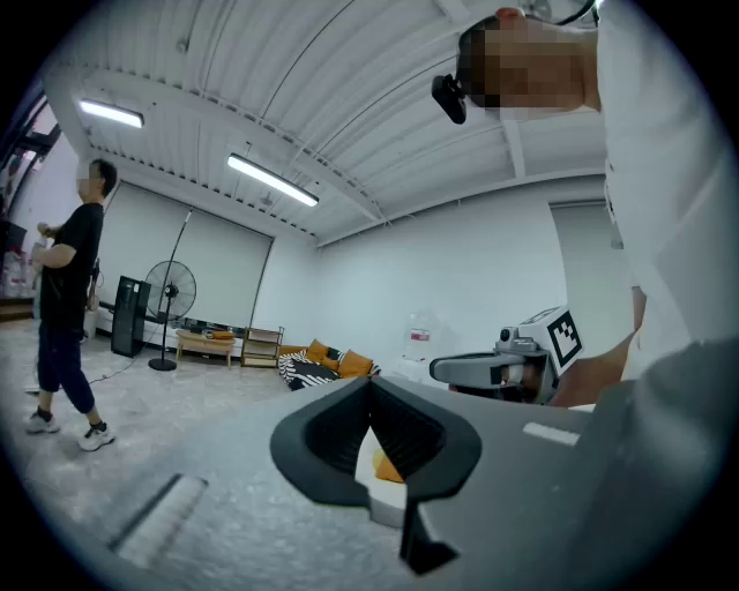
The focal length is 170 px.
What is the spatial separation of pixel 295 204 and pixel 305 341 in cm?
281.0

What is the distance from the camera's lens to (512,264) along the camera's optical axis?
1.42 meters

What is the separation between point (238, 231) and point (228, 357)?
2.46 m

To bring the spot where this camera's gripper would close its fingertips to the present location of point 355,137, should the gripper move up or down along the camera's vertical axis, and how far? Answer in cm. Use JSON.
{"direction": "up", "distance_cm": 170.0}

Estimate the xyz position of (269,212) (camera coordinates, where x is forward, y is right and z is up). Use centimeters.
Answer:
(321.0, -206.2, 166.1)

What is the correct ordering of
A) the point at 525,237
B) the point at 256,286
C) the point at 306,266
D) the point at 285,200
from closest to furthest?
the point at 525,237 < the point at 285,200 < the point at 256,286 < the point at 306,266

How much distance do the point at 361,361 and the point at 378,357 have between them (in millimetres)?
231

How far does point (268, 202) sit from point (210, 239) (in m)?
1.70

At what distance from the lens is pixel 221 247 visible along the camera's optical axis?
2805 millimetres

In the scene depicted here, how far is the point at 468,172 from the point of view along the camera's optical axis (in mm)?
1654

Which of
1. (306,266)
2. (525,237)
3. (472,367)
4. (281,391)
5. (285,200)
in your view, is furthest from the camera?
(306,266)

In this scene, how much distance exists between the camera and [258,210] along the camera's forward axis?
3.10 m

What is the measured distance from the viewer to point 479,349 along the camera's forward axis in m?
1.47

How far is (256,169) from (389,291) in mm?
2256

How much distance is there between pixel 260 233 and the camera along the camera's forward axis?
3348mm

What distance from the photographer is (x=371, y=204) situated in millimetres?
2494

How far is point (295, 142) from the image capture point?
1555 millimetres

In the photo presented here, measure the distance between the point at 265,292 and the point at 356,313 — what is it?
206.1cm

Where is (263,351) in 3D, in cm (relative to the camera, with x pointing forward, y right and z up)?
(311.0, -208.8, -120.1)

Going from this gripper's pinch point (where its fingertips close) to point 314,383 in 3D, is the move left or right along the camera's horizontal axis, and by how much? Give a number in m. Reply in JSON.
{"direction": "left", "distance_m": 0.641}

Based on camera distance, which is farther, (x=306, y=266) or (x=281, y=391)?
(x=306, y=266)

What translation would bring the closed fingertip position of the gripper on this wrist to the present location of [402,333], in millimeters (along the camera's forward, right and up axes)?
(2000, 419, -458)

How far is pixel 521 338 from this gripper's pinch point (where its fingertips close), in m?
0.19

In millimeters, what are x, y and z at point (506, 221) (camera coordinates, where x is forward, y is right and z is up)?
(1515, 1487, 763)

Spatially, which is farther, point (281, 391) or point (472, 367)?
point (281, 391)

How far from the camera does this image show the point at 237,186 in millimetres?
2355

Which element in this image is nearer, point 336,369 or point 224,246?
point 336,369
